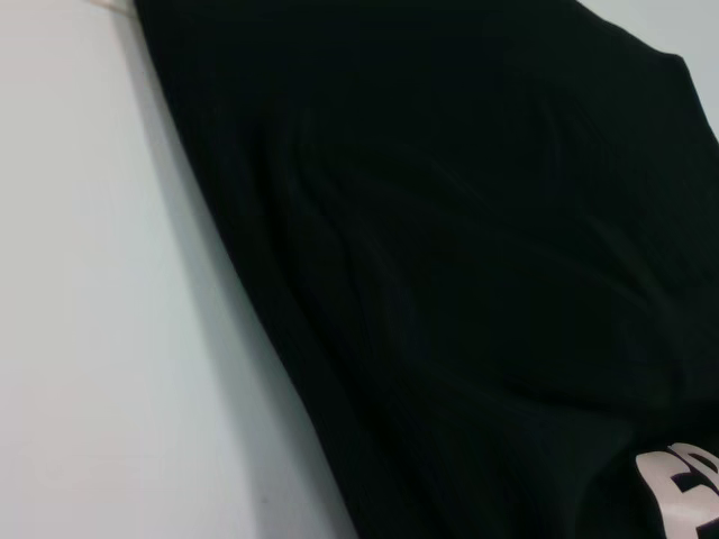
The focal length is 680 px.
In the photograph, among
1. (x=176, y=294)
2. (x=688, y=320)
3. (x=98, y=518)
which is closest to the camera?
(x=98, y=518)

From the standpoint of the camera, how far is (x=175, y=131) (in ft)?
0.816

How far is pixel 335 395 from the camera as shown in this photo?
0.229 m

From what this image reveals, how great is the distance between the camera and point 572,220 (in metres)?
0.371

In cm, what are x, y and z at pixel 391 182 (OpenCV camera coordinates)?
(1.7, -4.0, 29.8)

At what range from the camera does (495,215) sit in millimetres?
335

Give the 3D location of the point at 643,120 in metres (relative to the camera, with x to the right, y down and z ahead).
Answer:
(0.212, -0.111, 0.502)

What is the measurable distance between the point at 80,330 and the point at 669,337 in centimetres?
30.0

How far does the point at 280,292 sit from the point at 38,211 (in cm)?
7.9

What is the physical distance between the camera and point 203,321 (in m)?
0.217

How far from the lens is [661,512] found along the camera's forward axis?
0.873 feet

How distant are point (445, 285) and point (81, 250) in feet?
0.479

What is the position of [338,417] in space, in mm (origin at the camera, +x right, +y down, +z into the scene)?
(-4, 47, 226)

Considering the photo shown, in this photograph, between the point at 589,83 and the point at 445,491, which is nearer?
the point at 445,491

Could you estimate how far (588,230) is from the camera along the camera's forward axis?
375mm

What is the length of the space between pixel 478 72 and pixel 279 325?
0.234 metres

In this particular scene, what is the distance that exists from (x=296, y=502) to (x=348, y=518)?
19mm

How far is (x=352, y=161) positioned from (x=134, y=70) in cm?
9.2

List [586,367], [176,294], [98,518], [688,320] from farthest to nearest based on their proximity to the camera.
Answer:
1. [688,320]
2. [586,367]
3. [176,294]
4. [98,518]

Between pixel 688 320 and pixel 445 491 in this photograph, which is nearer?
pixel 445 491

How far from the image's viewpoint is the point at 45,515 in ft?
0.547

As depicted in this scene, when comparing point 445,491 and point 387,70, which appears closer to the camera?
point 445,491

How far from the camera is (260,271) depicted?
237 mm
